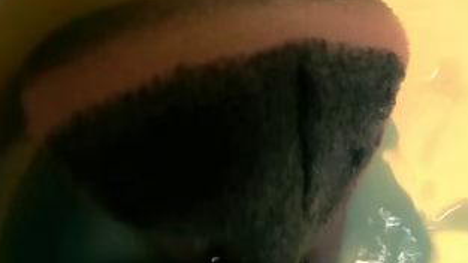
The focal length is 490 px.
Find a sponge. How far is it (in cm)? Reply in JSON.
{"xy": [208, 97], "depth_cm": 7.1}
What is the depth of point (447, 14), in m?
0.091
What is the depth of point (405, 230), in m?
0.103
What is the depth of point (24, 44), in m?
0.073
